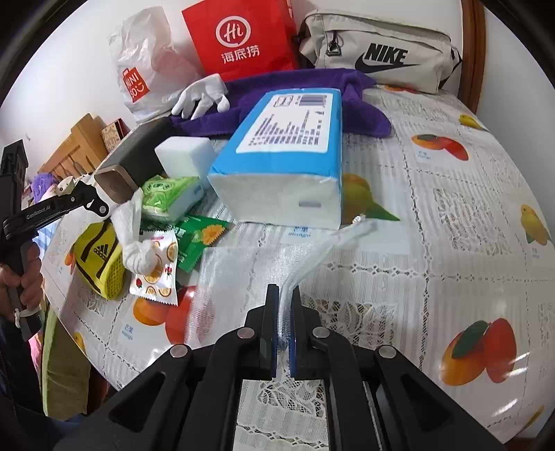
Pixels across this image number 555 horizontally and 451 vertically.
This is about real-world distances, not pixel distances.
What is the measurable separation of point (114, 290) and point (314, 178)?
19.8 cm

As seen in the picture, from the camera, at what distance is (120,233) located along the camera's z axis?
15.6 cm

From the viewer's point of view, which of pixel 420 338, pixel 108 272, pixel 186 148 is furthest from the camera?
pixel 186 148

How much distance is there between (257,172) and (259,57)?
433 mm

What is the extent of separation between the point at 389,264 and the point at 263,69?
489 millimetres

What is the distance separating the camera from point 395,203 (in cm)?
16.6

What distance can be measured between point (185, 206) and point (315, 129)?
133 millimetres

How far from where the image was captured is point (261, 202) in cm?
15.0

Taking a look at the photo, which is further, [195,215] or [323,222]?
[195,215]

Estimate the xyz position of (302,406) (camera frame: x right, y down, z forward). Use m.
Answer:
(0.013, 0.103, 0.099)

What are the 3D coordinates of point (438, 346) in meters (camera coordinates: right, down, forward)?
(0.104, 0.073, 0.099)

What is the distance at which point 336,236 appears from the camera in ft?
0.515

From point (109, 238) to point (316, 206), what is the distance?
8.68 inches

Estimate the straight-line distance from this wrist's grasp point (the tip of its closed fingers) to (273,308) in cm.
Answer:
3.3

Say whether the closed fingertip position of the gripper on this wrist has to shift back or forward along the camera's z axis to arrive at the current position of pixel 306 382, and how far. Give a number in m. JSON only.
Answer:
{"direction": "back", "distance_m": 0.022}

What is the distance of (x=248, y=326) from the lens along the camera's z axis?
0.274ft

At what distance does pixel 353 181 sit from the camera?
18.6cm

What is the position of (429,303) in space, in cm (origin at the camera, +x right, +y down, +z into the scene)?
(10.2, 4.7, 11.6)

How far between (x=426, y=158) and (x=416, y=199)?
73 mm

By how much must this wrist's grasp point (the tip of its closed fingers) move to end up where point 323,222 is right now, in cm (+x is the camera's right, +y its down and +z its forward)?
(3.0, -4.6, 2.5)

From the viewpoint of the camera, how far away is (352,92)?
9.48 inches

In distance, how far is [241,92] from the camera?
1.252ft

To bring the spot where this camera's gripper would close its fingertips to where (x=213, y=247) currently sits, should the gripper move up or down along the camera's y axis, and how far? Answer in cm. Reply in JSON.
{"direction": "up", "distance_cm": 2.7}

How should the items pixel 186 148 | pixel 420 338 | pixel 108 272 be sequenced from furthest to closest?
pixel 186 148 > pixel 108 272 > pixel 420 338

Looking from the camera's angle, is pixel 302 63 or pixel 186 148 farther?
pixel 302 63

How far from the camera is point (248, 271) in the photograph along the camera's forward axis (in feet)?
0.501
